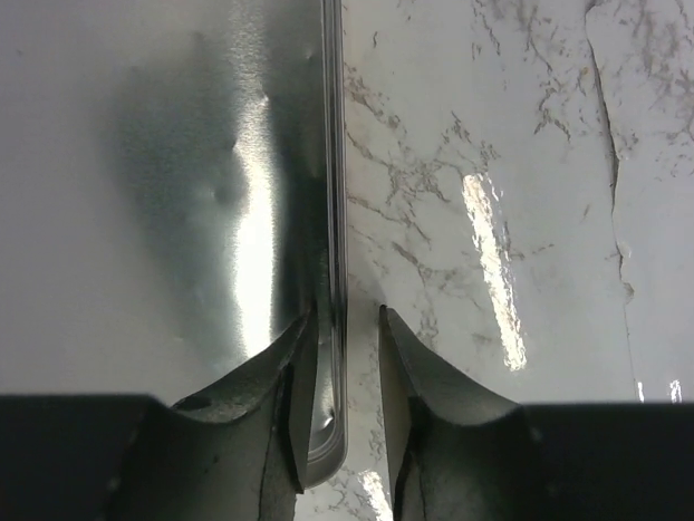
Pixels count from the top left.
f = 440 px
**Question:** How far does the flat silver lid located at (156, 218) lie from the point of view of this shot, in centimetres? Use a full sentence.
**Answer:** Relative to the camera, the flat silver lid located at (156, 218) sits at a depth of 14.1 centimetres.

**Question:** Estimate, in the real 3D scene, the distance from the flat silver lid located at (156, 218) to the surface at (266, 291). Measure in centimetres. Use a full sentence.
**Answer:** Measured point to point, the flat silver lid located at (156, 218) and the surface at (266, 291) are 4.2 centimetres apart.

**Question:** Distance of the surface at (398, 221) from the lens, in centimetres? Use a full sentence.
**Answer:** Looking through the camera, the surface at (398, 221) is about 14.1 centimetres away.

**Question:** what's the real distance the surface at (499, 244) to the surface at (144, 86)
Measure in centimetres. Use a full sentence.
**Answer:** The estimated distance from the surface at (144, 86) to the surface at (499, 244) is 12.0 centimetres.

